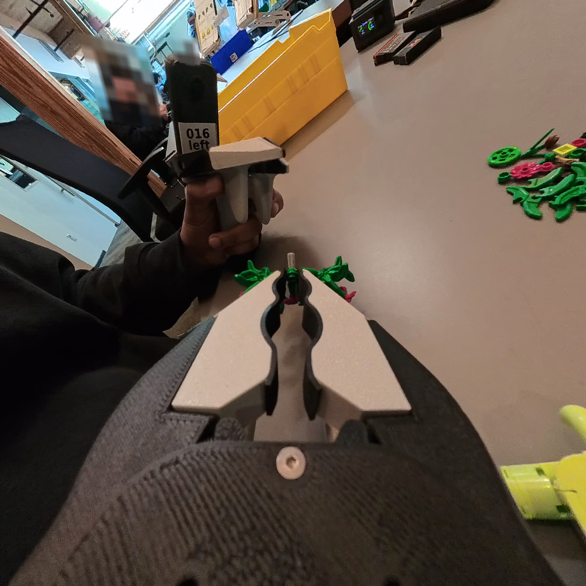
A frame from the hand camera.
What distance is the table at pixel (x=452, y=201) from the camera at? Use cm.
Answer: 19 cm
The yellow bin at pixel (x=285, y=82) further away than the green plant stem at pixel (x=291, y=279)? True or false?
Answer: true
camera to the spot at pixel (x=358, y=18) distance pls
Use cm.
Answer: 47 cm
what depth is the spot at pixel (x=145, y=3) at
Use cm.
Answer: 437 cm
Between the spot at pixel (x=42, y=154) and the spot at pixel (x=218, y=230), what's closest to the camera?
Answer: the spot at pixel (x=218, y=230)
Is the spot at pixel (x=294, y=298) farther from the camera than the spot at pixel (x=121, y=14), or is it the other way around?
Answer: the spot at pixel (x=121, y=14)
